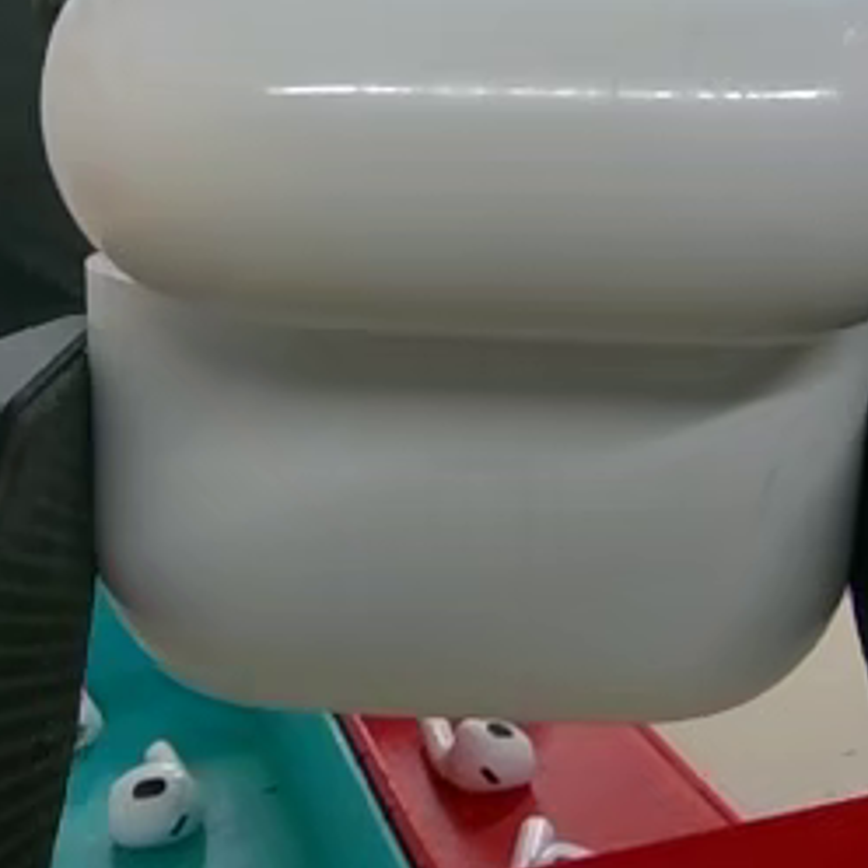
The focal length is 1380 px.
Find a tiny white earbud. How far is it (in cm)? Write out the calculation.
Location: (481, 754)
Endpoints: (428, 756), (533, 756)
Size in pixels = 533 − 428 = 105 px
True size ≈ 2.4 cm
Distance from the camera = focal length × true size ÷ size in pixels = 1380 × 2.4 ÷ 105 = 31.5 cm
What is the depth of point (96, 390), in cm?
9.3
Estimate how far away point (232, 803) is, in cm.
29.8
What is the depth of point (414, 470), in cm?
8.6
